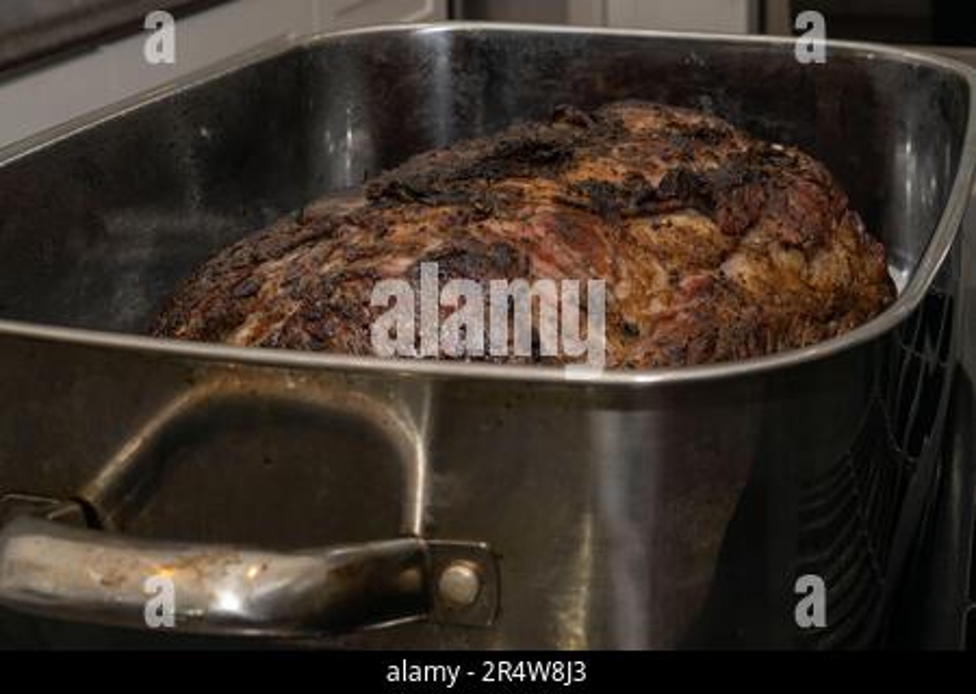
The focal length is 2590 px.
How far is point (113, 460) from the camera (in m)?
0.73
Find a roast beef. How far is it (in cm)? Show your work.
Pixel: (569, 220)
Edge pixels: (172, 298), (862, 226)
Apparent size = √((862 - 172)² + (298 - 226)²) = 694 px
Actual size ≈ 24.0 cm
Distance = focal length × actual size / apparent size = 2590 × 24.0 / 694 = 89.6 cm
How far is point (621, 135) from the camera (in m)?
0.98
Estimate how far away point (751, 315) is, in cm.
86.8
